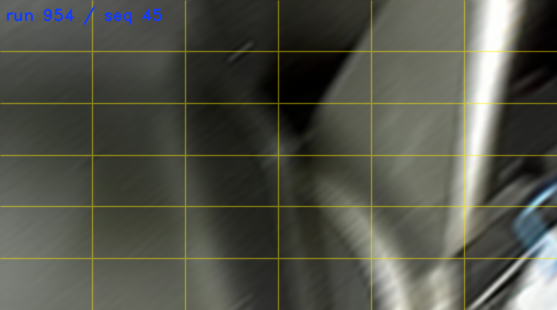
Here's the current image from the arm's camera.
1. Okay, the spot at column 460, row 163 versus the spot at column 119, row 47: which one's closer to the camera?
The spot at column 460, row 163.
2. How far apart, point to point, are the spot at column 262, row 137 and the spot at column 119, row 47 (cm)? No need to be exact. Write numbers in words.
Seven centimetres.
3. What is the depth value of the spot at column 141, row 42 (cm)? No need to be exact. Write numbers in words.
Seventeen centimetres.
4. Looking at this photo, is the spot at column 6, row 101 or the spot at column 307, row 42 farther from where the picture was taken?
The spot at column 307, row 42.
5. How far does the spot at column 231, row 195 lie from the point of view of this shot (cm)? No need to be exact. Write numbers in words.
Eighteen centimetres.
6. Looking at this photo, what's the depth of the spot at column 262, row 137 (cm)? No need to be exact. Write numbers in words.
Sixteen centimetres.
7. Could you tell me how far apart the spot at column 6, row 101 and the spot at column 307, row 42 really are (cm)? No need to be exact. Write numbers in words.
Sixteen centimetres.
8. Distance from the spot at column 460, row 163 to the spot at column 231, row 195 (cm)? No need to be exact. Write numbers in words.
Ten centimetres.
